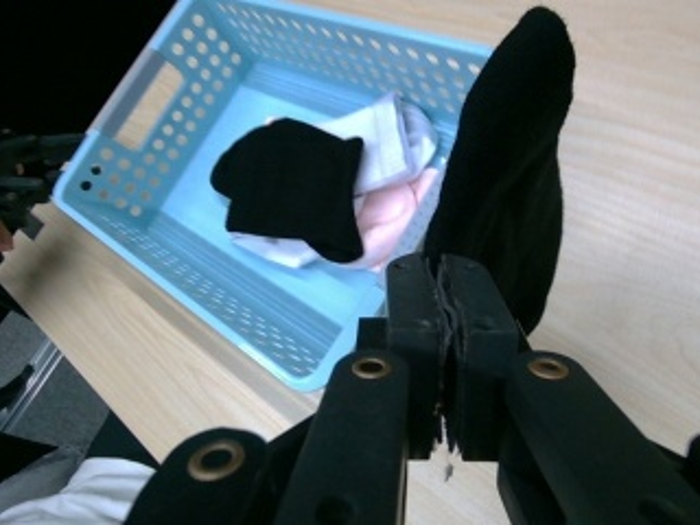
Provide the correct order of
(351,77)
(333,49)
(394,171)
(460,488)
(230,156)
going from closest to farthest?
(460,488) → (394,171) → (333,49) → (351,77) → (230,156)

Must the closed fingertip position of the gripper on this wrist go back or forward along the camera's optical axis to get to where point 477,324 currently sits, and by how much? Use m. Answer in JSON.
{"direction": "back", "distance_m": 0.037}

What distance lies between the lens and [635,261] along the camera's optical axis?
0.264m

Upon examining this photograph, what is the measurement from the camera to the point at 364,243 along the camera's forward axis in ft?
1.052

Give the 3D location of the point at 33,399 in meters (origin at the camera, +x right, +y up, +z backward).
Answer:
(-0.827, -0.360, -1.319)

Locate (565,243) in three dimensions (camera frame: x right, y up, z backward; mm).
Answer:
(134, 12, -284)

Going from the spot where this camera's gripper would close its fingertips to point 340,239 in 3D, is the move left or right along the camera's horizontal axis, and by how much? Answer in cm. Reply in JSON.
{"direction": "left", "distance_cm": 2.4}

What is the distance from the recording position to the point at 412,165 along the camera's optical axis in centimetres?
32.6

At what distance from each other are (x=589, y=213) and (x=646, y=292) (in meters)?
0.058

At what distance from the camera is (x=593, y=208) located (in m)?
0.284

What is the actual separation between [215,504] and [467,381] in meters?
0.041

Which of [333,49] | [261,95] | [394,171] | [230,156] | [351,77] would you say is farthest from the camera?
[261,95]

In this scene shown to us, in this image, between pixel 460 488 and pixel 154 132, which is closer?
pixel 460 488

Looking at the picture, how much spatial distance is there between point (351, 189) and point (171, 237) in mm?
190

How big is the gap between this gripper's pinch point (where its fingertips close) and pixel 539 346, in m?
0.192

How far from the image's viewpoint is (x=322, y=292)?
346mm

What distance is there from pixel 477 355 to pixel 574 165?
0.884ft

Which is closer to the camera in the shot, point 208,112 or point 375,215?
point 375,215

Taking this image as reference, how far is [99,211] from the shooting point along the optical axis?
1.330 feet

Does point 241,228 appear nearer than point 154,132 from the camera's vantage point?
Yes

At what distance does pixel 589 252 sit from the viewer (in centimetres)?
27.7

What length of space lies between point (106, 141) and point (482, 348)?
39.9cm

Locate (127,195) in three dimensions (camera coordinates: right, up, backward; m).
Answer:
(-0.188, 0.057, -0.422)

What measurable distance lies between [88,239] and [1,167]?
9.0 cm

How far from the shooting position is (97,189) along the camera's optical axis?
15.80 inches

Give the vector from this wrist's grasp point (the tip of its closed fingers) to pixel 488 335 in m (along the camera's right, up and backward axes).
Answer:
(0.003, -0.005, 0.039)

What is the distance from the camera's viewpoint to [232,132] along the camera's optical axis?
44.0 centimetres
